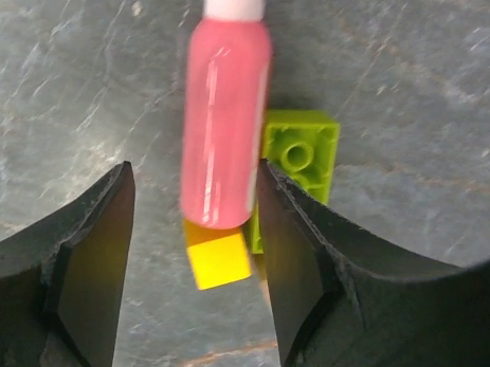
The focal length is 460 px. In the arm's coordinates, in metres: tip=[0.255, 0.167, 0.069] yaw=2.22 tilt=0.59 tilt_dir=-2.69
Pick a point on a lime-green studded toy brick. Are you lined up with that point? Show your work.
Lime-green studded toy brick: at (300, 135)
Going straight down, the gripper lands at: (182, 130)
Offset right in the picture: about 0.051 m
Offset up in the picture: about -0.005 m
Picture right, in the arm's axes = (cos(yaw), sin(yaw)) = (cos(2.22), sin(2.22)) = (-0.605, 0.797)
Picture up, in the arm's axes = (-sin(yaw), cos(yaw)) = (-0.797, -0.605)
Move = offset right * picture right + offset up * picture up = 0.051 * (-0.605, 0.797) + (-0.005) * (-0.797, -0.605) = (-0.027, 0.044) m
Target = tip + move = (0.255, 0.167) + (-0.027, 0.044) = (0.228, 0.211) m
Length of the move = sqrt((-0.027)^2 + 0.044^2) = 0.052 m
Lined up (within 0.02 m)? 0.052 >= 0.02, so no
